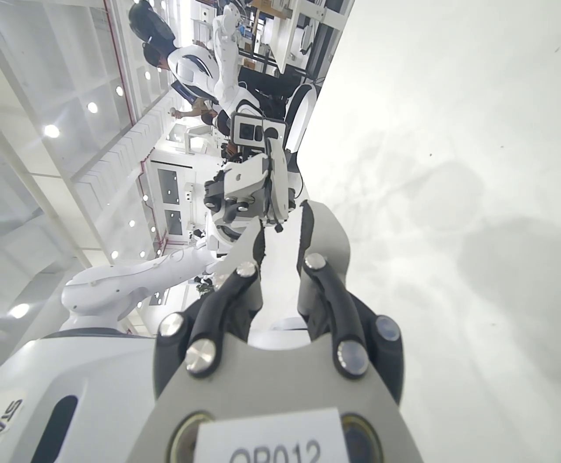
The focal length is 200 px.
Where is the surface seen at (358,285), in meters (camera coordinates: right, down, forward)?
(0.088, 0.092, 0.263)

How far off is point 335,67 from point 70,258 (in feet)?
16.33

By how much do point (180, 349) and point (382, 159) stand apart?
254mm

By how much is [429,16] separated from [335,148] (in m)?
0.18

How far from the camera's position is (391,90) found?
0.23m

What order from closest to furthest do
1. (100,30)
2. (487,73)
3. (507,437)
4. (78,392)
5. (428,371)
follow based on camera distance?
(507,437), (487,73), (428,371), (78,392), (100,30)

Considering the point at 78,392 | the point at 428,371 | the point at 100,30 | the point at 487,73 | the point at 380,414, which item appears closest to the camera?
the point at 380,414

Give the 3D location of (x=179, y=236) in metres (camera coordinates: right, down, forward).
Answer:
(-2.872, 0.486, 4.894)

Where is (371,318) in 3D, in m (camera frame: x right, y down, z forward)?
(0.029, 0.038, 0.073)

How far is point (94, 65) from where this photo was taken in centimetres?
322.5

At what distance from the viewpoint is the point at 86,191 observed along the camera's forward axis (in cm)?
312.0

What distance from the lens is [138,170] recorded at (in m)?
4.14

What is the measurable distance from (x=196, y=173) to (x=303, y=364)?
5225 millimetres

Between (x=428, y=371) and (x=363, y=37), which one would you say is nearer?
(x=428, y=371)

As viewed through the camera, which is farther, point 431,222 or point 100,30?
point 100,30

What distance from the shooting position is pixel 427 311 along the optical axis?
0.569 feet

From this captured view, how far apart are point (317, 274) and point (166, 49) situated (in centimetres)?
171.6

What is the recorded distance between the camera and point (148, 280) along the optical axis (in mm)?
488

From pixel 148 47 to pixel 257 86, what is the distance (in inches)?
28.03

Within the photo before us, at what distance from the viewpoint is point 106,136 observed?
3.67m

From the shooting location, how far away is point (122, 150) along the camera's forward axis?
3.65 metres

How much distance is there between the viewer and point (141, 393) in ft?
1.01

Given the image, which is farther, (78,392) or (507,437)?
(78,392)
